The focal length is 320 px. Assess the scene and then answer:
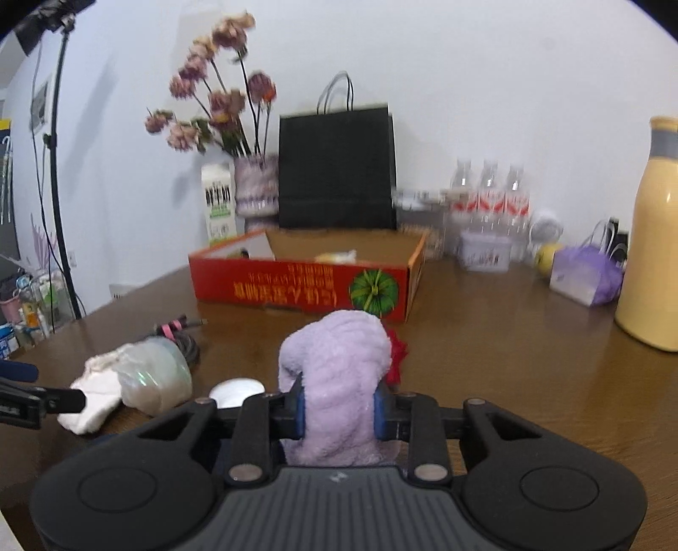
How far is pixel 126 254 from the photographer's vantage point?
1047mm

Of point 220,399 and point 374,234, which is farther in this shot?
point 374,234

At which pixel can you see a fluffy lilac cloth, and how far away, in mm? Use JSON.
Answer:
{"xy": [339, 369], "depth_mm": 119}

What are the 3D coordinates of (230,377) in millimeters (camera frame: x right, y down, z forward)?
(-103, 67, 277)

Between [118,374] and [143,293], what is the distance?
37.8 centimetres

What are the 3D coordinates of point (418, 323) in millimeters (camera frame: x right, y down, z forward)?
(94, 21, 370)

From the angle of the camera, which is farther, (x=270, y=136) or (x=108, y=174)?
(x=108, y=174)

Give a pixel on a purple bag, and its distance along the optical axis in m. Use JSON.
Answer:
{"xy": [586, 275], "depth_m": 0.391}

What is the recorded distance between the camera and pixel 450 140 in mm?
617

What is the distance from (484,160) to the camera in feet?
1.994

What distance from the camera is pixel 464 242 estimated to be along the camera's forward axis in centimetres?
57.1

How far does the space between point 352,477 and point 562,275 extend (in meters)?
0.541

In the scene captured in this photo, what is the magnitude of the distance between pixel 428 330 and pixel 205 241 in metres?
0.800

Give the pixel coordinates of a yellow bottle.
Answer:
(651,237)

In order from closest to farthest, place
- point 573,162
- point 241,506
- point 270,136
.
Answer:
point 241,506, point 573,162, point 270,136

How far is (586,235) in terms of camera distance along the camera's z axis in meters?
0.586

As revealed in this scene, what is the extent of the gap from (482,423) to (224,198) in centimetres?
73.3

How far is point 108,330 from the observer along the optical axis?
37.0cm

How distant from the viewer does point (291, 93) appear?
67.0 cm

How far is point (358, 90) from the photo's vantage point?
62.8 cm
